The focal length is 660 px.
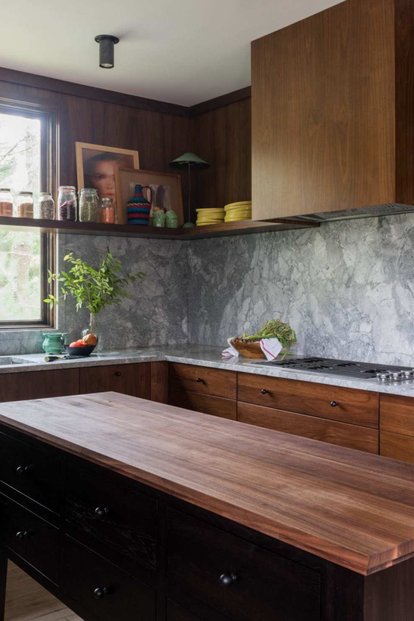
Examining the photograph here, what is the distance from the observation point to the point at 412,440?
280 centimetres

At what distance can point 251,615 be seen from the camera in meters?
1.29

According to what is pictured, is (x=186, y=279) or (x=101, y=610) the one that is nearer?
(x=101, y=610)

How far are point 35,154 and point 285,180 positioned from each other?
1.80 m

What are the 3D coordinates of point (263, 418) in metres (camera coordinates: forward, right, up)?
(3.58, 0.31, -0.59)

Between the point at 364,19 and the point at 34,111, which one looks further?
the point at 34,111

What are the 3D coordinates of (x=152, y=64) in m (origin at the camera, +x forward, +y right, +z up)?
(4.14, -0.33, 1.47)

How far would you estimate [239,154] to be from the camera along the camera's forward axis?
468 cm

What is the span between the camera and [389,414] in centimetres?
290

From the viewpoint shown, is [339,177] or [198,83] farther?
[198,83]

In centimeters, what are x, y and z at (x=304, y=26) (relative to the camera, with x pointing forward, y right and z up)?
(343, 49, 141)

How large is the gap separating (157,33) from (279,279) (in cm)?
164

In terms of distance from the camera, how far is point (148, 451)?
1.72 meters

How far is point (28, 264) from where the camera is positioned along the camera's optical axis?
4.42 m

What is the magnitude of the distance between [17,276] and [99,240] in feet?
2.06

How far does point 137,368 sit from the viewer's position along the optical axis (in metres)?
4.15

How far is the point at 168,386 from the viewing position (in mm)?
4292

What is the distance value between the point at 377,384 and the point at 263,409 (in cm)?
82

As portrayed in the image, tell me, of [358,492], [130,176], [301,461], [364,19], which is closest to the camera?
[358,492]

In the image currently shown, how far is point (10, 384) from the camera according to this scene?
3.58 meters

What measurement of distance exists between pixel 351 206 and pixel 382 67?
617 mm

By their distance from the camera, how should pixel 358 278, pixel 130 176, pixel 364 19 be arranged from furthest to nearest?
pixel 130 176 > pixel 358 278 > pixel 364 19

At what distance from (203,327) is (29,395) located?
1.68 metres
